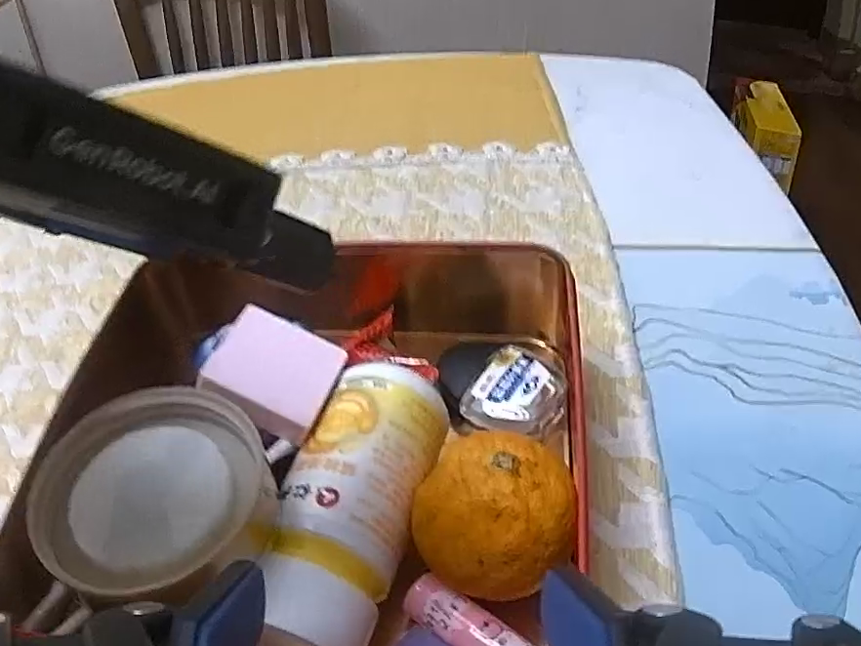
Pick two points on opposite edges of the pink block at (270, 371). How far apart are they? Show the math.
Physical size ≈ 4.3 cm
Opposite edges: (219, 344), (325, 400)
Apparent size = √((325 - 219)² + (400 - 344)²) = 120 px
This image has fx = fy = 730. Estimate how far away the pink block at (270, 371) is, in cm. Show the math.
Depth = focal length × physical size / apparent size = 730 × 4.3 / 120 = 26.2 cm
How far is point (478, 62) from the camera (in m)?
0.54
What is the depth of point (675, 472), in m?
0.28
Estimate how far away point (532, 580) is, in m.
0.21
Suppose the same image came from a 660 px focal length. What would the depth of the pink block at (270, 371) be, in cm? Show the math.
Depth = focal length × physical size / apparent size = 660 × 4.3 / 120 = 23.6 cm
